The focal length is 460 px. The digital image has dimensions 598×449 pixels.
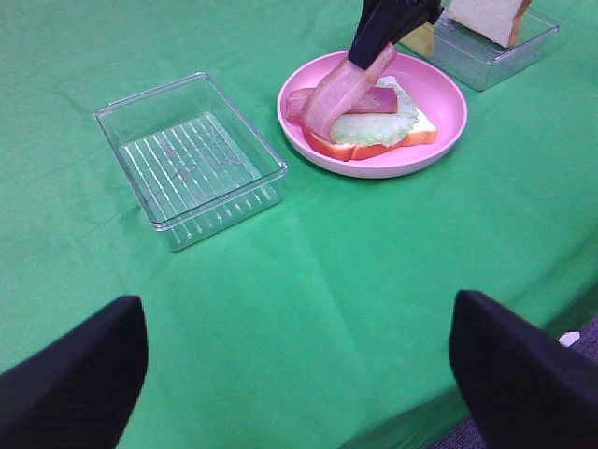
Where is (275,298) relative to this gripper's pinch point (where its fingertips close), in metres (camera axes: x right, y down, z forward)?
(-0.019, 0.050, 0.278)

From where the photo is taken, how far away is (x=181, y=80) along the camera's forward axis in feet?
1.746

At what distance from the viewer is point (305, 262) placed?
422mm

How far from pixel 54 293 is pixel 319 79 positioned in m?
0.375

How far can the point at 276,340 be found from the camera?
37.4 centimetres

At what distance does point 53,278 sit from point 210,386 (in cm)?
18.1

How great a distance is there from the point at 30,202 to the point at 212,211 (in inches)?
8.02

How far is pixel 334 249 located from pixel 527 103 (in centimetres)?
32.0

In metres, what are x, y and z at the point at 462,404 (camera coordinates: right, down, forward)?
(0.131, 0.159, 0.369)

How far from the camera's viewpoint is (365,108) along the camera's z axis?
0.512m

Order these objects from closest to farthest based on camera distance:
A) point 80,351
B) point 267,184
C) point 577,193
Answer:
point 80,351, point 267,184, point 577,193

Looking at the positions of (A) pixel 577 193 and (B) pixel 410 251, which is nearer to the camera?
(B) pixel 410 251

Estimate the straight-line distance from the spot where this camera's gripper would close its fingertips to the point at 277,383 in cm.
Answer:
25.5

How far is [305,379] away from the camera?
35.4 centimetres

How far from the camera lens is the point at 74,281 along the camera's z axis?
41.6 cm

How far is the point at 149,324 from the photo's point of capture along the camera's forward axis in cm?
38.7

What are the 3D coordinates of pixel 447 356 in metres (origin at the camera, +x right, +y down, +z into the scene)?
(0.118, 0.120, 0.364)

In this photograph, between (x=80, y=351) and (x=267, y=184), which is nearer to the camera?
(x=80, y=351)

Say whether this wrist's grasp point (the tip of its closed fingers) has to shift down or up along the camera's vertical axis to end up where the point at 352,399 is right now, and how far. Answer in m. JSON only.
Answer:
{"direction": "down", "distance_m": 0.113}

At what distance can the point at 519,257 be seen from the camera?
420 mm

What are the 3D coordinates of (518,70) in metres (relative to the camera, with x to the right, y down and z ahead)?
(0.283, -0.171, 0.596)

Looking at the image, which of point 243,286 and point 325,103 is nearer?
point 243,286

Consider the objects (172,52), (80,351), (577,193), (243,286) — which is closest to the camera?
(80,351)

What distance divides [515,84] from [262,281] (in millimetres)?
414

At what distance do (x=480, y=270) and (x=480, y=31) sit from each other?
1.289 feet

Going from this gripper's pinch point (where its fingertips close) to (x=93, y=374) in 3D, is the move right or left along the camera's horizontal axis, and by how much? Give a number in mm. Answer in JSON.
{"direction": "left", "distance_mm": 40}

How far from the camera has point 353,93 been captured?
0.466 meters
